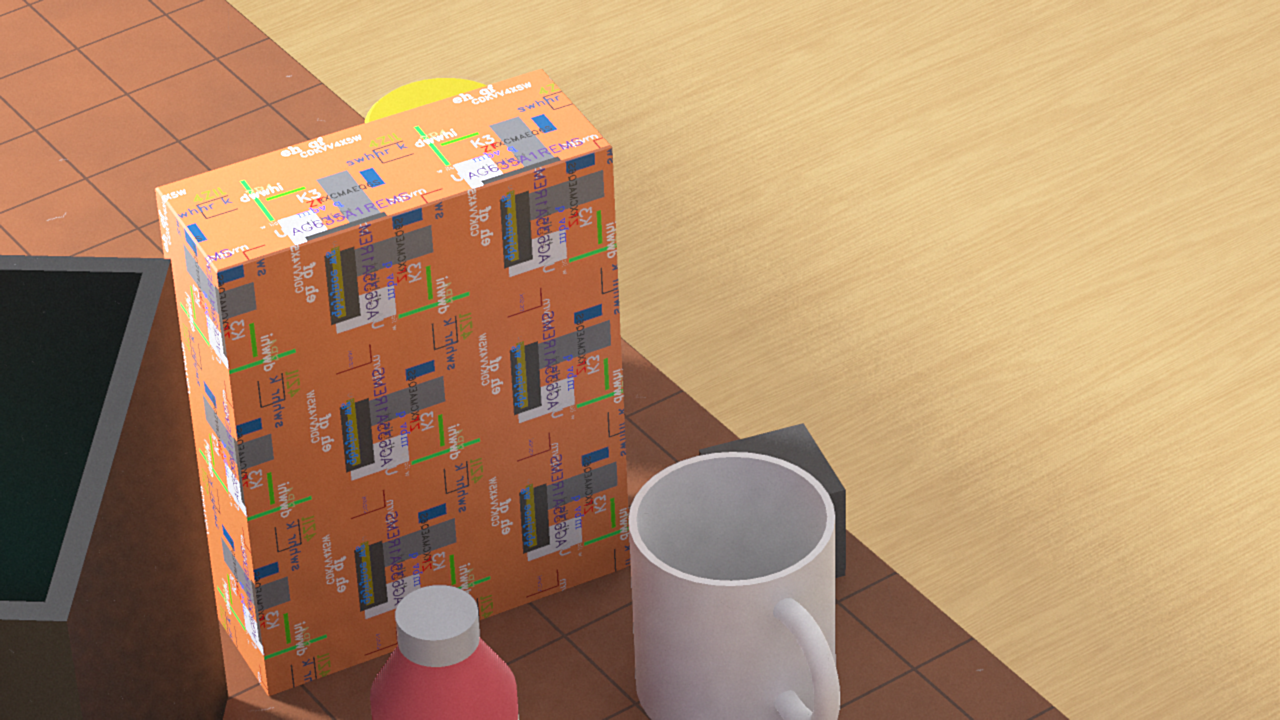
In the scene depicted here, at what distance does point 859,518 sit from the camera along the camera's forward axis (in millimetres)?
2833

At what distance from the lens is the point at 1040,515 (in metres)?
2.83

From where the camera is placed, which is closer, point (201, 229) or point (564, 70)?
point (201, 229)

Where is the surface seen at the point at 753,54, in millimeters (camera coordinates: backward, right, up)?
(-3310, 96, 258)

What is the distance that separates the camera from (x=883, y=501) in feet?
9.34

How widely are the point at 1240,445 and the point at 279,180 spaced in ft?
4.96

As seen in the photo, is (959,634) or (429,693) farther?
(959,634)

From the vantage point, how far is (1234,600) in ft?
9.02

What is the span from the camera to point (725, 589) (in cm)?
149.8

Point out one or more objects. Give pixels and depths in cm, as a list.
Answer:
- box (403,371): 152.0 cm

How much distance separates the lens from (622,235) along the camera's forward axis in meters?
3.11

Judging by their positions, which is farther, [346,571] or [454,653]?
[346,571]

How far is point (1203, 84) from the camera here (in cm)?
325.4

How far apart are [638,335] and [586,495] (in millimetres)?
1409

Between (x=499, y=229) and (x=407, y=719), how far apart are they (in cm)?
19.7

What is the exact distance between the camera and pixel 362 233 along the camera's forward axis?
1.47 metres

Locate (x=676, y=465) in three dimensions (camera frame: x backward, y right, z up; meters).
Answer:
(-1.555, 0.014, -0.042)

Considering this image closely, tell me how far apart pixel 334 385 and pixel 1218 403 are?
1.52 meters
